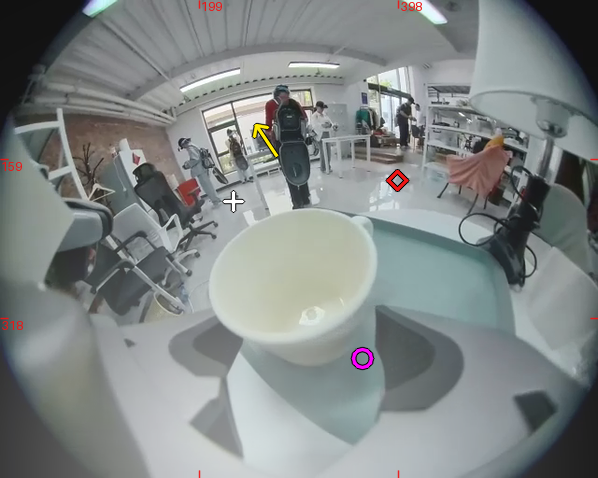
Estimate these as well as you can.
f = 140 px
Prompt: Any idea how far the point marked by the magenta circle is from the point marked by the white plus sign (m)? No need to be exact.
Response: 3.1 metres

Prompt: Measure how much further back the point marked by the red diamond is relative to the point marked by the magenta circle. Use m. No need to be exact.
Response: 1.9 metres

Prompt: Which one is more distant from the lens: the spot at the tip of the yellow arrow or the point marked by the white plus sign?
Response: the spot at the tip of the yellow arrow

